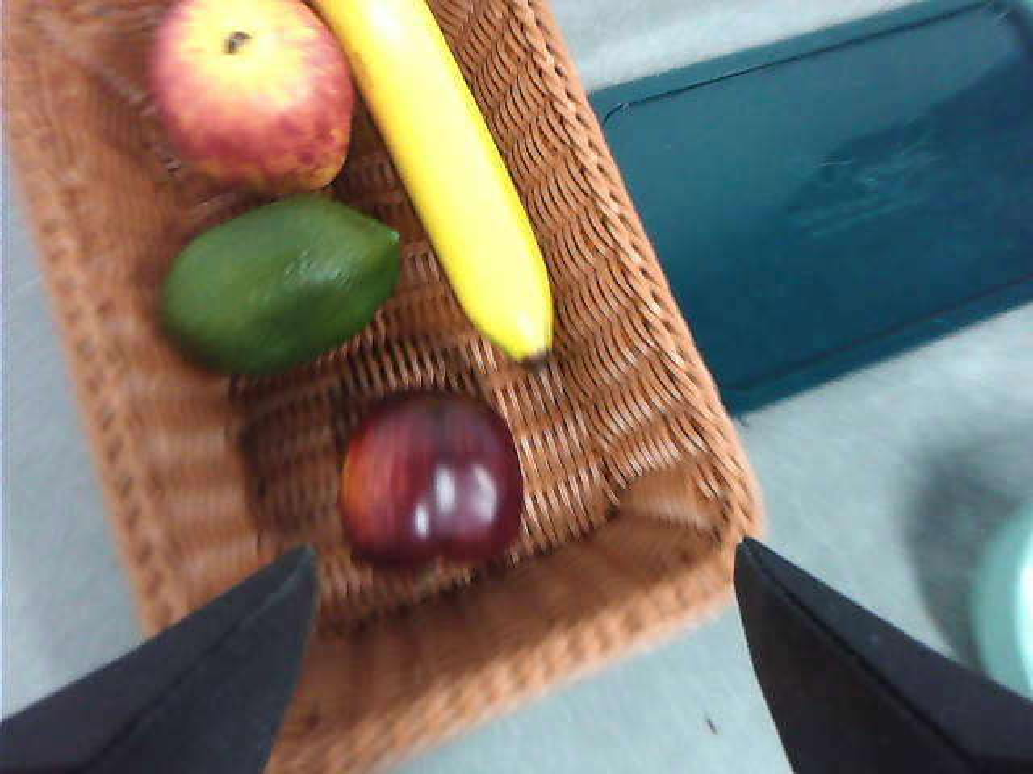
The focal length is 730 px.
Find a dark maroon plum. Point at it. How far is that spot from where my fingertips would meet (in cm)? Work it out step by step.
Where the fingertips would meet: at (534, 563), depth ≈ 12.3 cm
Dark maroon plum: at (431, 478), depth ≈ 23.7 cm
Ahead = object depth − fingertip depth = 23.7 − 12.3 = 11.4 cm
Right of the fingertips ≈ -3.2 cm
Down from the fingertips ≈ 0.0 cm
Distance = √(ahead² + right² + down²) = √(11.4² + (-3.2)² + 0.0²) = 11.8 cm
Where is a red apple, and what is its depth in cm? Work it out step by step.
Position in the image: (255, 89)
Edges: (154, 96), (355, 96)
Span in pixels = 355 − 154 = 201 px
Actual span ≈ 6.7 cm
Distance from the camera = focal length × actual span / span in pixels = 730 × 6.7 / 201 = 24.3 cm
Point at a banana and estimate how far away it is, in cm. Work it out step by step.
Position in the image: (452, 160)
Edges: (407, 190), (496, 147)
Span in pixels = √((496 − 407)² + (190 − 147)²) = 99 px
Actual span ≈ 3.7 cm
Distance from the camera = focal length × actual span / span in pixels = 730 × 3.7 / 99 = 27.3 cm
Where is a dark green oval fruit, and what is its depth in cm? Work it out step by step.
Position in the image: (280, 282)
Edges: (169, 334), (399, 234)
Span in pixels = √((399 − 169)² + (334 − 234)²) = 251 px
Actual span ≈ 8.6 cm
Distance from the camera = focal length × actual span / span in pixels = 730 × 8.6 / 251 = 25.0 cm
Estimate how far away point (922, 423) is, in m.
0.33
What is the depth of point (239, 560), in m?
0.26
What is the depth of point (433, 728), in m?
0.22
